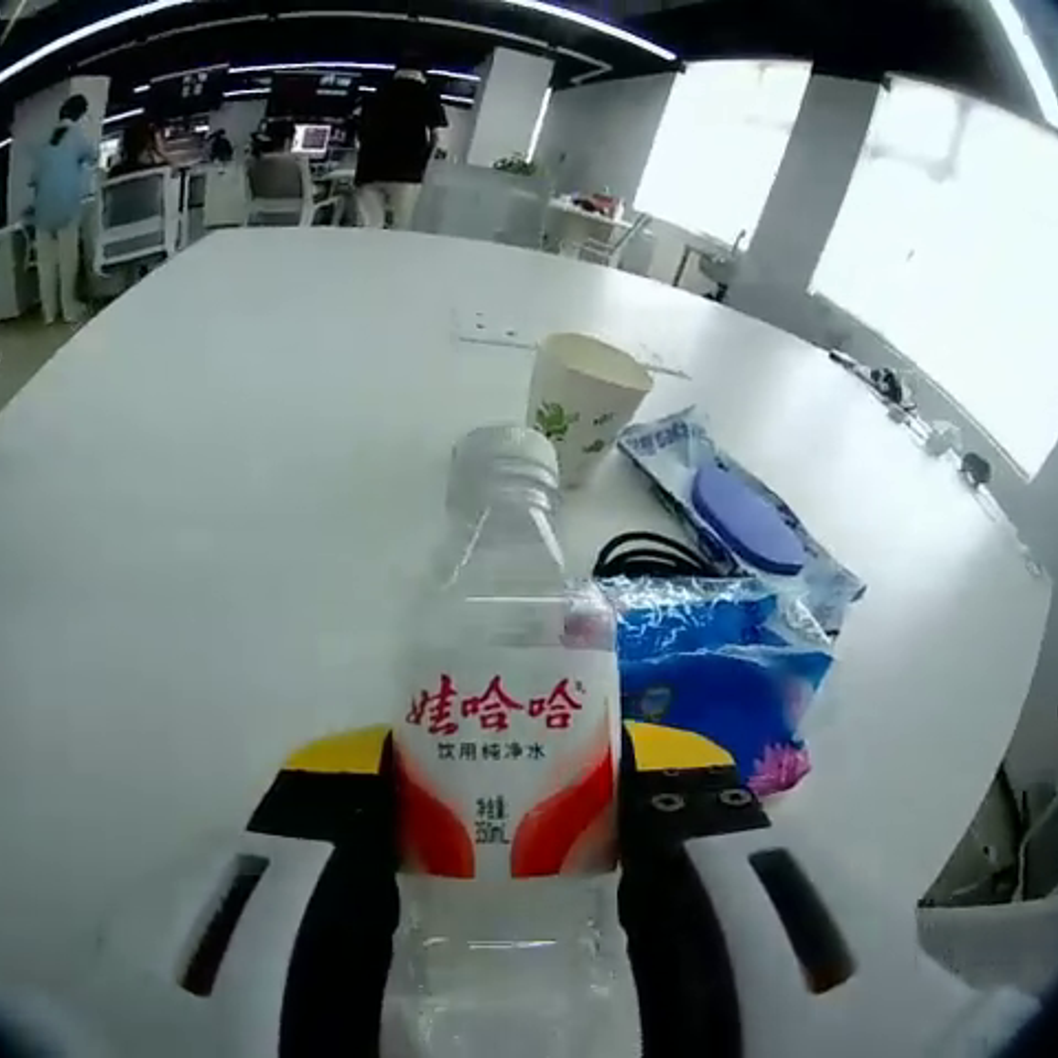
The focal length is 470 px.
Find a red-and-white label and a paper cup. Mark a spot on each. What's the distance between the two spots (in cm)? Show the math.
Red-and-white label: pixel (505, 732), depth ~ 7.7 cm
Paper cup: pixel (589, 386), depth ~ 24.8 cm
Difference in the image plane ~ 12.2 cm
Depth difference = 24.8 - 7.7 = 17.1 cm
Total distance = sqrt(difference in the image plane**2 + depth difference**2) = sqrt(12.2**2 + 17.1**2) = 21.0 cm
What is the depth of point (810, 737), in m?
0.200
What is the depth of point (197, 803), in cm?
11.9
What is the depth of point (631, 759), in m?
0.087
